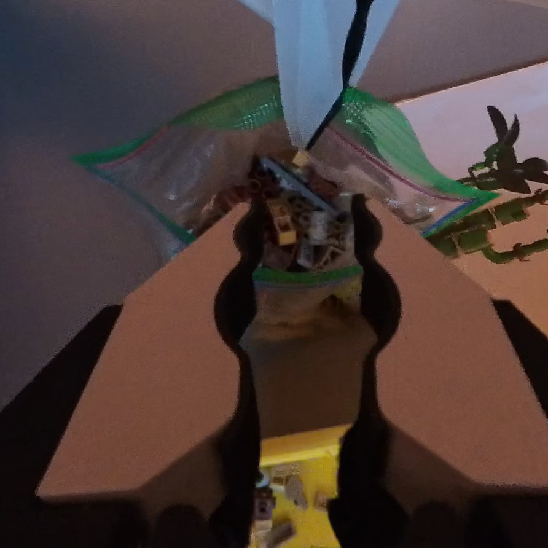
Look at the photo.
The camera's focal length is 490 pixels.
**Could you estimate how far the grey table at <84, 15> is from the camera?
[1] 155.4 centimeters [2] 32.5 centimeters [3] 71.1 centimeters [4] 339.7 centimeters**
2

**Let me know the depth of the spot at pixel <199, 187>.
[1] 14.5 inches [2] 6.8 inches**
2

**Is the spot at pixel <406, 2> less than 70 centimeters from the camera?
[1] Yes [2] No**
1

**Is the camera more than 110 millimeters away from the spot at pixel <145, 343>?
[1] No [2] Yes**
1

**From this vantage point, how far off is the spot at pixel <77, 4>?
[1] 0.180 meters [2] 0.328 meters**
2

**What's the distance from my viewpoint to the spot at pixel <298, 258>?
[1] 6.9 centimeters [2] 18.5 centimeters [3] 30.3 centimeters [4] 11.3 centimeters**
2

